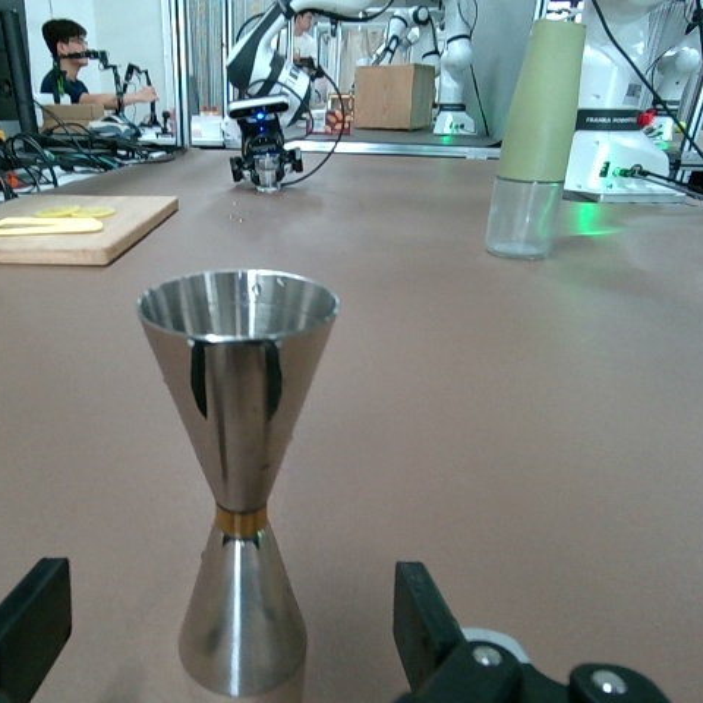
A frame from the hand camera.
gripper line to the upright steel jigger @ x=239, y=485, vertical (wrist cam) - 3 centimetres up
